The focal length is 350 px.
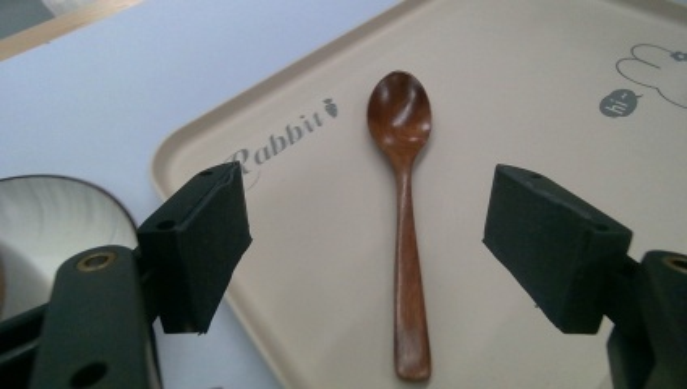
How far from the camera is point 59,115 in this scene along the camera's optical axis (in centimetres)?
27.6

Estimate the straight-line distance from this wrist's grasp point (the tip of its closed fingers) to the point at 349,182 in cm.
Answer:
10.6

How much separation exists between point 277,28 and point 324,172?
17.6cm

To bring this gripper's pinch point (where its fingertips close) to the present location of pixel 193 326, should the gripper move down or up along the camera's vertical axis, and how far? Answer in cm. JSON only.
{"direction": "down", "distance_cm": 3.4}

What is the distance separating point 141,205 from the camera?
0.725 feet

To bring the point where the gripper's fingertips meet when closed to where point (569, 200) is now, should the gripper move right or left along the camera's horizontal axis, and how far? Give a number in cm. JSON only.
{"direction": "right", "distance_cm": 4.8}

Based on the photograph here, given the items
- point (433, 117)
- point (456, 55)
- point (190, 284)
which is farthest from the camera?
point (456, 55)

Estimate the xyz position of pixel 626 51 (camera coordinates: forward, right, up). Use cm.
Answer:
(25.8, 20.9, 10.6)

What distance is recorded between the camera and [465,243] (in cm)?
18.6

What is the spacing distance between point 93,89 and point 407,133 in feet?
0.864

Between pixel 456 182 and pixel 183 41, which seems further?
pixel 183 41

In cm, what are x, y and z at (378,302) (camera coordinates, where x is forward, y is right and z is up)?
(17.3, 1.7, -5.3)

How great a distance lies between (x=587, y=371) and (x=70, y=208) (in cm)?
27.6

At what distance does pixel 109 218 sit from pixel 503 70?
0.902 feet

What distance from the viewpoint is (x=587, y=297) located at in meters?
0.076

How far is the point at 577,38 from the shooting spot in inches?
10.69

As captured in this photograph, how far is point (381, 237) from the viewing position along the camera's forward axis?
192mm

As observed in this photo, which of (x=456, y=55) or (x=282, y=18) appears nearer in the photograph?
(x=456, y=55)

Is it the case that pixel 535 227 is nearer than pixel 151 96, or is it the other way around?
pixel 535 227

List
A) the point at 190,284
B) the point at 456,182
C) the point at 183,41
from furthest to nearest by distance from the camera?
1. the point at 183,41
2. the point at 456,182
3. the point at 190,284

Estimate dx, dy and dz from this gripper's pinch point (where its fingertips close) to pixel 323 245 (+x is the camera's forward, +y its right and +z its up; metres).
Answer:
(0.084, -0.016, -0.032)

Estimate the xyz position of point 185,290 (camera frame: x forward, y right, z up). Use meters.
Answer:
(0.075, -0.034, -0.021)

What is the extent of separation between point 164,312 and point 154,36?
337mm

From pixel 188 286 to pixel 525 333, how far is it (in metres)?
0.151

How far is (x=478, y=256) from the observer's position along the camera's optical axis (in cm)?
18.1

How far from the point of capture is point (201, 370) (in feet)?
0.539

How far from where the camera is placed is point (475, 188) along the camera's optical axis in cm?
20.4
